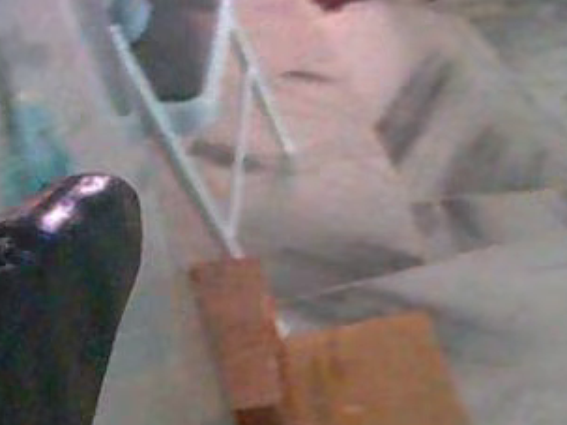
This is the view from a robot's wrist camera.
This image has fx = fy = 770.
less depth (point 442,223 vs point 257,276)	point 257,276
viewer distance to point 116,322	10 centimeters
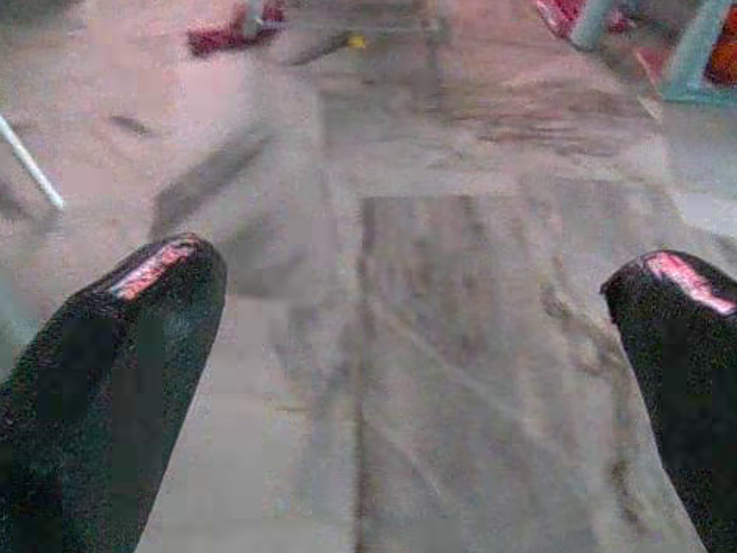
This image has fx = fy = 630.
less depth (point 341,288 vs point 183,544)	point 183,544
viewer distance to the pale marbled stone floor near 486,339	99 centimeters
